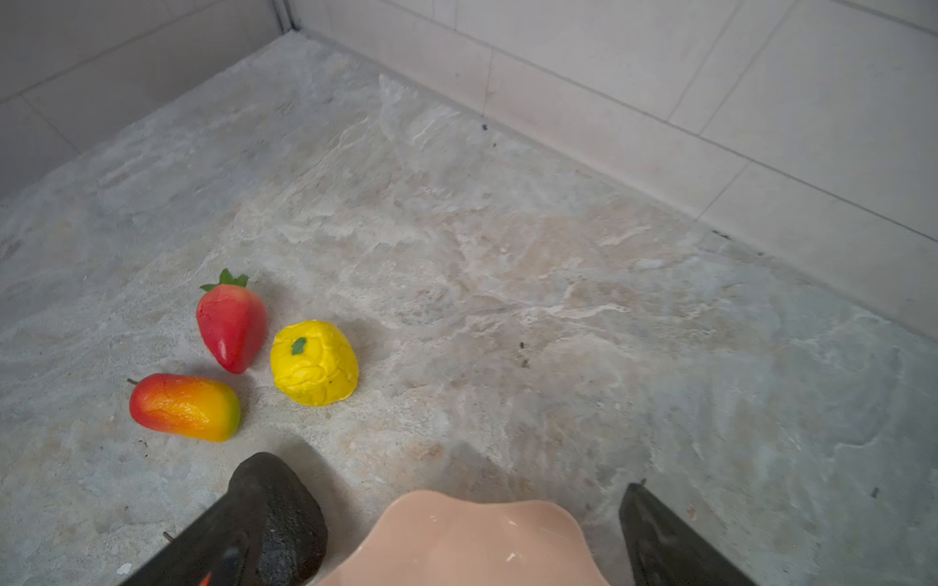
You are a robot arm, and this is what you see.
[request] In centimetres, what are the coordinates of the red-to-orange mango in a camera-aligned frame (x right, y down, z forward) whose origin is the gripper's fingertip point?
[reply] (-21.0, 2.2, 15.9)
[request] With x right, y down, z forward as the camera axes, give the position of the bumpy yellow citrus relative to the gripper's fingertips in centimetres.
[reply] (-10.6, -0.8, 15.3)
